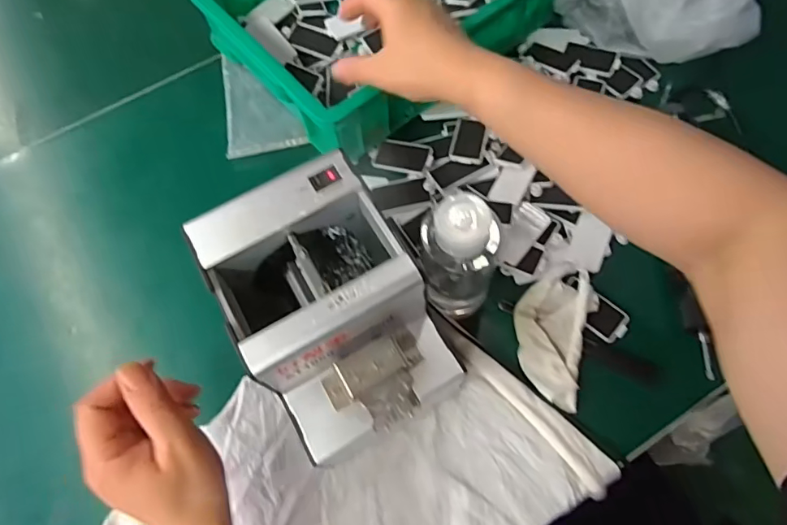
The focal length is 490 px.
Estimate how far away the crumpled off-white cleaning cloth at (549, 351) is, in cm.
43.2
